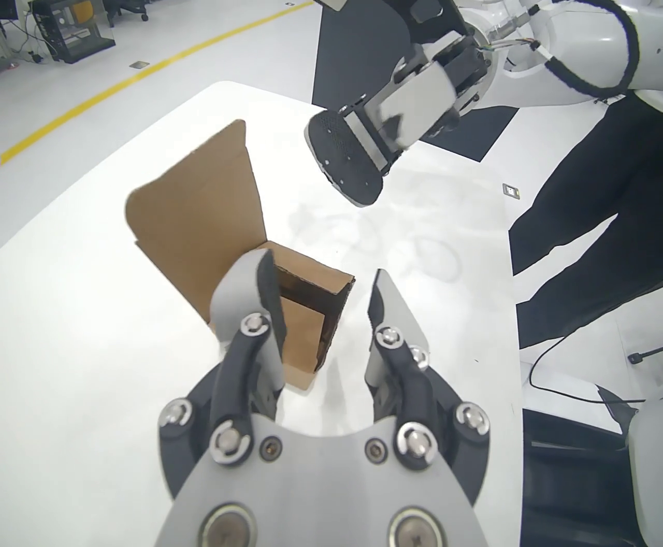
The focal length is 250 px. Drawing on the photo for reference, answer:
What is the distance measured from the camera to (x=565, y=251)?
1.430 meters

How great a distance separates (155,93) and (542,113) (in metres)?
3.681

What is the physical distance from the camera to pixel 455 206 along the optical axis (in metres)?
0.387

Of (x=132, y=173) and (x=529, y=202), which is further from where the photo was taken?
(x=529, y=202)

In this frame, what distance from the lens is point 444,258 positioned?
1.088ft

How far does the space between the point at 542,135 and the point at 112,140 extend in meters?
3.421

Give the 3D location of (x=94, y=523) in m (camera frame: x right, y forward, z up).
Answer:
(-0.173, 0.159, -0.186)

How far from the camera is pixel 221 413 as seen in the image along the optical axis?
0.063m

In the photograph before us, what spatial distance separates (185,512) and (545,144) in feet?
10.361

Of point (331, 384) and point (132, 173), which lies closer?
point (331, 384)

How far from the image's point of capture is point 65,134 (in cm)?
126.6

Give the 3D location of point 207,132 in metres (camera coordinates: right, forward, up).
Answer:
(-0.189, 0.394, 0.236)

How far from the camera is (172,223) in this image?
4.23 inches

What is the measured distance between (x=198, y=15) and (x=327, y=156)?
12.665ft

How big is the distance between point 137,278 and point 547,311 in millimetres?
934

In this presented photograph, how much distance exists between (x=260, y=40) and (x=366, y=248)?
304.4 cm

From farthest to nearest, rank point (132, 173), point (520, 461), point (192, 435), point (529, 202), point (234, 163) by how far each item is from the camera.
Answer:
point (529, 202), point (132, 173), point (520, 461), point (234, 163), point (192, 435)

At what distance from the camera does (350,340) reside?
0.853 ft

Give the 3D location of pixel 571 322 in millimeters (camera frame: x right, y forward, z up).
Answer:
(665, 622, -123)

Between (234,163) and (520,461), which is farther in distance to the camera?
(520,461)

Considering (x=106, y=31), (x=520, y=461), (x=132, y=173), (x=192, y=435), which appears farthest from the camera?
(x=106, y=31)

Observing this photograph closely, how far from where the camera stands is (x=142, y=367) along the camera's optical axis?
8.68 inches

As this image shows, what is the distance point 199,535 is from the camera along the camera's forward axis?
0.047 metres
